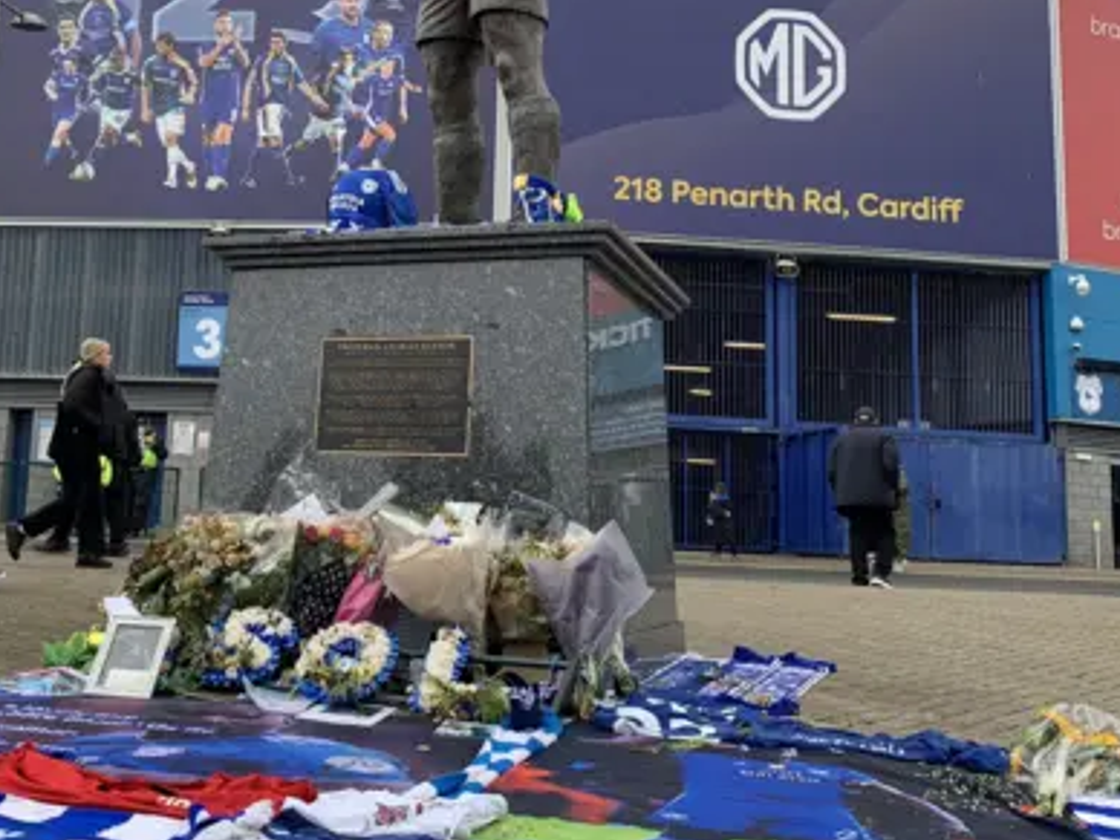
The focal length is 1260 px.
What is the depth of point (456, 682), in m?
3.787
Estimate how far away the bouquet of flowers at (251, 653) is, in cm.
415.2
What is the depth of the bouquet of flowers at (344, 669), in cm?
395.7
